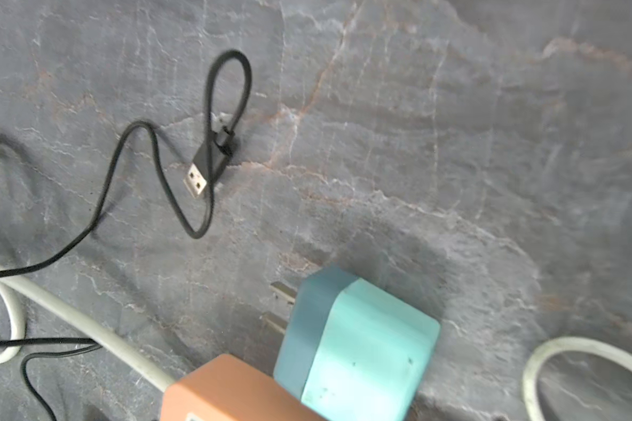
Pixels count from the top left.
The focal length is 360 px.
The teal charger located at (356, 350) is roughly 45 mm across.
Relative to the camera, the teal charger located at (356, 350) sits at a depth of 112 mm.
